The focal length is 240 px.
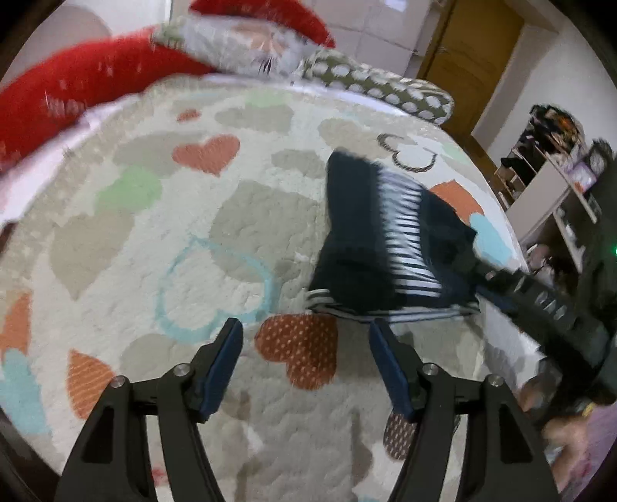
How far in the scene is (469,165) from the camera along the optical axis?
0.404m

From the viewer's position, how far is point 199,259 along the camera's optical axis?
0.592 ft

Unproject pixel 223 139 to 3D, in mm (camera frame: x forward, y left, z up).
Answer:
(279, 113, 163)

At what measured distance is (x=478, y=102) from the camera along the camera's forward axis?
1.767 meters

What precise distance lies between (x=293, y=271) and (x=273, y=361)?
7.3 centimetres

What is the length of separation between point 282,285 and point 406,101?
23.38 inches

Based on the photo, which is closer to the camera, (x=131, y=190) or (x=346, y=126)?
(x=131, y=190)

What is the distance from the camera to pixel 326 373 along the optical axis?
151 millimetres

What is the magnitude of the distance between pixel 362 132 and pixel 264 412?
40.3 centimetres

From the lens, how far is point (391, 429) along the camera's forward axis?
0.431 feet

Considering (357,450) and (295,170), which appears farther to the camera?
(295,170)

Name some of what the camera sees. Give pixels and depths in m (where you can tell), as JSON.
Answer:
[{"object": "heart-patterned blanket", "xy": [154, 239], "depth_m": 0.181}, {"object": "wooden door", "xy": [470, 65]}, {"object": "pants", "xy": [385, 239]}]

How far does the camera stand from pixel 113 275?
154 millimetres

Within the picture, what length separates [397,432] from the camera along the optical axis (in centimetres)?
13.0

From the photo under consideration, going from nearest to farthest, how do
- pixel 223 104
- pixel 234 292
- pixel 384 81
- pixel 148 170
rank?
pixel 234 292 < pixel 148 170 < pixel 223 104 < pixel 384 81

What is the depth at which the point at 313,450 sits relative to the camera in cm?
11.9

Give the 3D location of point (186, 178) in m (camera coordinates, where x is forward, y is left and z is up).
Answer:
(0.229, 0.133, 0.089)

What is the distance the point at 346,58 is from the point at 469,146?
8.866 feet
